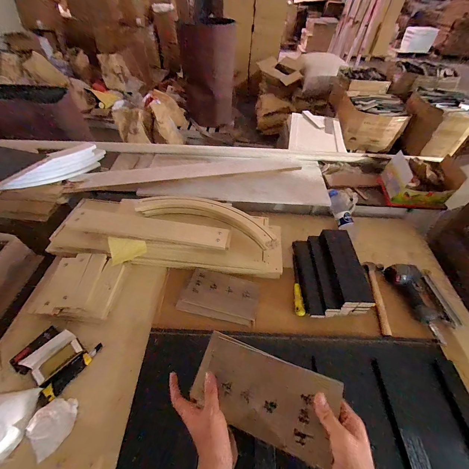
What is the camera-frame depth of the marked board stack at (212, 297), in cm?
81.6
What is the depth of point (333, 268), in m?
0.783
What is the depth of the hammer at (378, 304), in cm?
82.3
